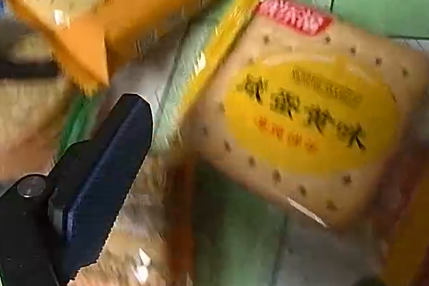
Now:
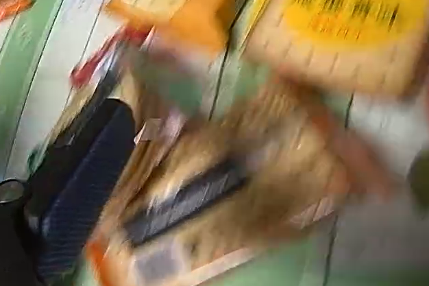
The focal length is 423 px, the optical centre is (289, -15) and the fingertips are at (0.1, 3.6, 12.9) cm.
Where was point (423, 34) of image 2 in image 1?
[385, 159]
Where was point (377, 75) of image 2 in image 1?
[325, 198]
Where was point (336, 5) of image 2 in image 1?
[290, 106]
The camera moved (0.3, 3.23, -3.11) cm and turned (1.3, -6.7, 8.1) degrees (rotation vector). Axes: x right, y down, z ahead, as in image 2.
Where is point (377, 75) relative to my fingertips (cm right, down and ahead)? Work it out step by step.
Match in image 1: (325, 198)
Lens distortion: too large to triangulate
Estimated depth ~ 14.1 cm
Right of the camera = (x - centre x) * depth / focal length = (377 - 289) * 14.1 / 423 = 2.9 cm
Down from the camera = (y - centre y) * depth / focal length = (75 - (-15)) * 14.1 / 423 = 3.0 cm
Offset = (right, down, depth) - fingertips = (2.9, 3.0, 14.1) - (0.1, 3.6, 12.9) = (2.8, -0.6, 1.2) cm
Is that point where the fingertips would close? maybe
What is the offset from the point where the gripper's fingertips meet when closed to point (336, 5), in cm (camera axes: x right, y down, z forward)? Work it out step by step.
Match in image 1: (290, 106)
Lens distortion: small
With the camera's turn undone = (290, 106) rotated by (-1.3, 6.7, -8.1) degrees = (358, 113)
Parallax in y = 113 - 5 = 108 px
Pixels from centre = 113 - (-15) = 128 px
Depth = (focal length * move down - pixels from centre * move ahead) / parallax = (423 * 3.23 - 128 * (-3.11)) / 108 = (1366.29 - (-398.08)) / 108 = 1764.37 / 108 = 16.3 cm
Right of the camera = (x - centre x) * depth / focal length = (336 - 289) * 16.3 / 423 = 1.8 cm
Down from the camera = (y - centre y) * depth / focal length = (5 - (-15)) * 16.3 / 423 = 0.8 cm
Offset = (right, down, depth) - fingertips = (1.8, 0.8, 16.3) - (0.1, 3.6, 12.9) = (1.7, -2.8, 3.4) cm
Is that point where the fingertips would close? no
